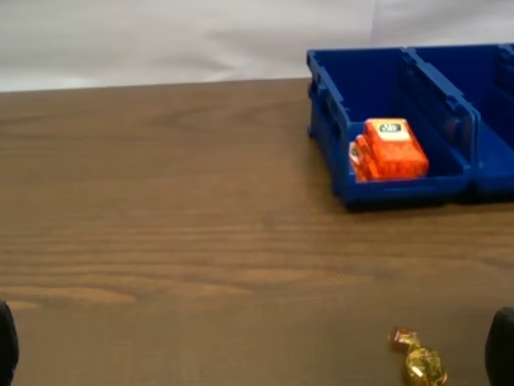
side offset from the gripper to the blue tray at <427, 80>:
Right: 14 centimeters.
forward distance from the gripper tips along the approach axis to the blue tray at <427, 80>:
34 centimeters.
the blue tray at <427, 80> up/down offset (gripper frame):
Down: 5 centimeters.
